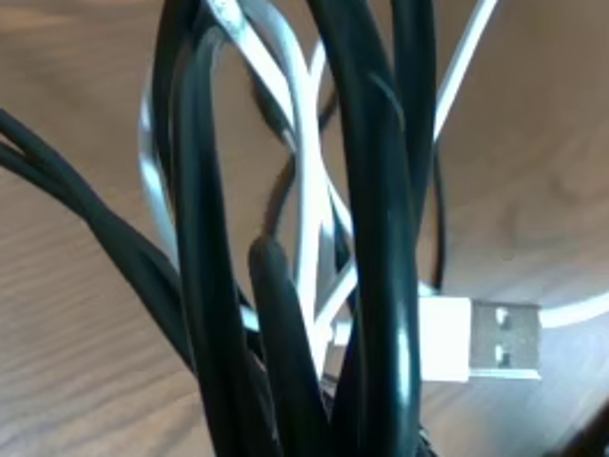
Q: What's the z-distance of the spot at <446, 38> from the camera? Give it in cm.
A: 49.7 centimetres
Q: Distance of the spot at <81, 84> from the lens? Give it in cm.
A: 32.6 centimetres
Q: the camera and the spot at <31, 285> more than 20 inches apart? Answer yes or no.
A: No
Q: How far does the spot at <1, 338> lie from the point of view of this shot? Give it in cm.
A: 30.1 centimetres
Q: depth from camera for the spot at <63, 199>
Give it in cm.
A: 31.5 centimetres
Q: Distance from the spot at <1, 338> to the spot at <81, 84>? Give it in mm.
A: 111 millimetres
